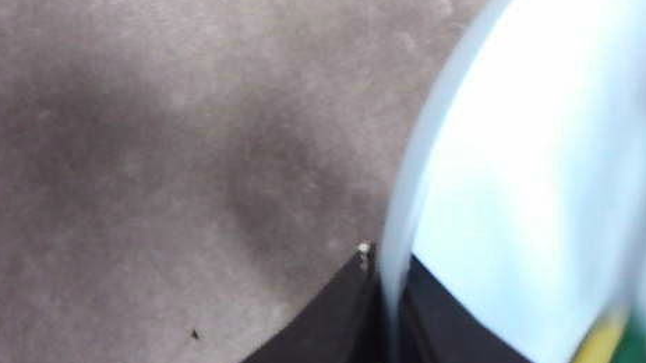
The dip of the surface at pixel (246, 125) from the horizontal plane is 0 degrees.
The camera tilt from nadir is 25 degrees.
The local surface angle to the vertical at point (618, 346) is 86 degrees.
